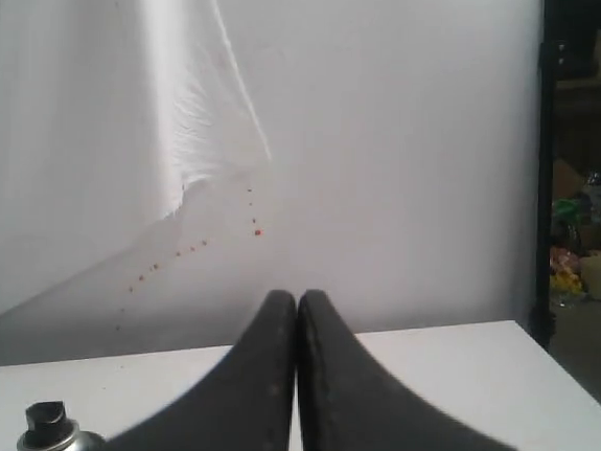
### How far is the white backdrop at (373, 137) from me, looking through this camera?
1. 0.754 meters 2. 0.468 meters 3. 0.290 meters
1

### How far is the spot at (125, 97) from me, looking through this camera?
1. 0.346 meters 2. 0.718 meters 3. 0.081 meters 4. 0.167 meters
2

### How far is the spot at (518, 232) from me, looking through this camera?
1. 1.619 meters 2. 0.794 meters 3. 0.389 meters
2

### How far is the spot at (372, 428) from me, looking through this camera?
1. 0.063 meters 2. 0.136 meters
1

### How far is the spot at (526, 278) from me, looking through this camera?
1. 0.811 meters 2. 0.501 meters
1

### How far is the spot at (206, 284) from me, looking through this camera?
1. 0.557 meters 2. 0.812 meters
2

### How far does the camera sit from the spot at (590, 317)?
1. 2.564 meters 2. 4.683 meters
1

